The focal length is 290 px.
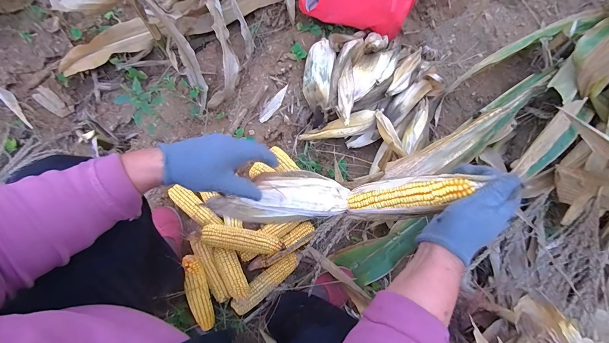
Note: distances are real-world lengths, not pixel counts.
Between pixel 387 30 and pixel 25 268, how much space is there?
2.985 ft

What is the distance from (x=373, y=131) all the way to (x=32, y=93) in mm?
1146

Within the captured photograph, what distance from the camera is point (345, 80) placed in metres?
0.72

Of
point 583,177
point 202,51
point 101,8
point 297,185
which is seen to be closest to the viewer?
point 297,185

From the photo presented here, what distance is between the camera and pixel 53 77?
0.99m

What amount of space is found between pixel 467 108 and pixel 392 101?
0.807 ft

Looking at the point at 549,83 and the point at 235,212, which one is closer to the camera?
the point at 235,212

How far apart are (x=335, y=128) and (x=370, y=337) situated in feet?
1.82

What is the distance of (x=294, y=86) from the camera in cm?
82.8

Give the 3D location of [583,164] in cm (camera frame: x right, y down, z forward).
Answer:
(60.8, -1.4, 63.4)

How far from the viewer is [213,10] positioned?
835 millimetres

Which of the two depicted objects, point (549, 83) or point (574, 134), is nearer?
point (574, 134)

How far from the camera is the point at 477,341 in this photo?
509 millimetres

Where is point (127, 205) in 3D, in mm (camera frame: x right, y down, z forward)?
(-204, 39, 335)

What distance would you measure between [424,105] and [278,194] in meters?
0.51

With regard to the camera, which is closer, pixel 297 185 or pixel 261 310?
pixel 297 185

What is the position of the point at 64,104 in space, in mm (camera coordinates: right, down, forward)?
(-843, -236, 1022)

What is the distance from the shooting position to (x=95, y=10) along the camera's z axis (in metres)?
0.71

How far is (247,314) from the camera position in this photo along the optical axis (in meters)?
0.72

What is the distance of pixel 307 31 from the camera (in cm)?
87.0

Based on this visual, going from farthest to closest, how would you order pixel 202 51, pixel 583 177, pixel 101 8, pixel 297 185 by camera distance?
pixel 202 51 > pixel 101 8 > pixel 583 177 > pixel 297 185

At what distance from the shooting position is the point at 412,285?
31.8 cm

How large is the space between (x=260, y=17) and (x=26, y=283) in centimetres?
84.2
